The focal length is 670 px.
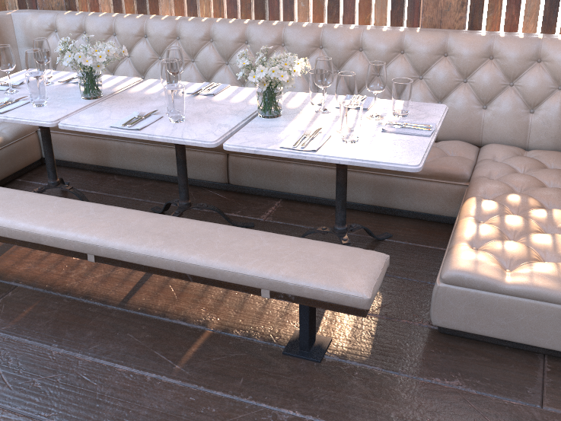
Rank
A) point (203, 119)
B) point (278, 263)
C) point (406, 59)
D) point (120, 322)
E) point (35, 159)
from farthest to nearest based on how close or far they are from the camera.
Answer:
point (35, 159)
point (406, 59)
point (203, 119)
point (120, 322)
point (278, 263)

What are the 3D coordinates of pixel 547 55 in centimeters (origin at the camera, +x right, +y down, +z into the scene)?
(139, -80, 350)

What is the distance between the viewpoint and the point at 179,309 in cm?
283

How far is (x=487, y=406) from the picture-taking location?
2305 mm

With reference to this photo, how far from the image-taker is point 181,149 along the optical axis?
3244 mm

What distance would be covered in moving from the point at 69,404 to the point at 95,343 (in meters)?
0.34

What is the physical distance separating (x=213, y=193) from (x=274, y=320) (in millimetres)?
1291

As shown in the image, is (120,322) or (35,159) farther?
(35,159)

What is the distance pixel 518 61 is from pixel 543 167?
1.92ft

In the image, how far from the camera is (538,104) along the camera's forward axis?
3.56 metres

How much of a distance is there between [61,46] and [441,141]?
2.06m

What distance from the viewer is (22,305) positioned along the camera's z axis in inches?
113

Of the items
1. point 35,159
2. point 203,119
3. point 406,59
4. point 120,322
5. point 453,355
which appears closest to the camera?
point 453,355

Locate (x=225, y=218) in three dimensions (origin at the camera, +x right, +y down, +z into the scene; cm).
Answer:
(-28, 4, 345)

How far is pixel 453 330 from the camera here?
8.64 ft

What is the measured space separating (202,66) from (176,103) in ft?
4.47

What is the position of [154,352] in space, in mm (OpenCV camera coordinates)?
(-479, 541, 2579)

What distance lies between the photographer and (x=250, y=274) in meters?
2.36

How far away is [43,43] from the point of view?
11.3ft

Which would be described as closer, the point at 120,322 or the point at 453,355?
the point at 453,355

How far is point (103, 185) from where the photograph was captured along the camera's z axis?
4.01m

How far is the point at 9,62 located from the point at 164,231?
1.42 m

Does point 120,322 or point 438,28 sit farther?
point 438,28
